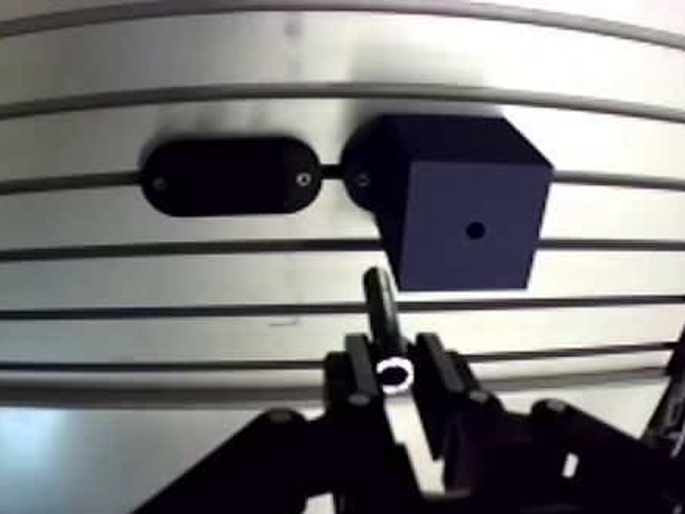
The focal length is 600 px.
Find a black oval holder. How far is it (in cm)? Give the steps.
Position in the image: (228, 176)
Edge pixels: (139, 176), (324, 176)
Span in the image = 324 - 139 = 185 px
Actual span ≈ 10.6 cm
Depth = focal length · actual span / span in the image = 600 · 10.6 / 185 = 34.4 cm
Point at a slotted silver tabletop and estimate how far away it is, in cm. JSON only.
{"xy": [19, 288], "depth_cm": 38.6}
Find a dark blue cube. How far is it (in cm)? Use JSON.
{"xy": [469, 203], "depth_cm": 27.9}
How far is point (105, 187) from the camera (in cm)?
34.6
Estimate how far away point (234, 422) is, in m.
0.448
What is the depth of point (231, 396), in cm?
44.3
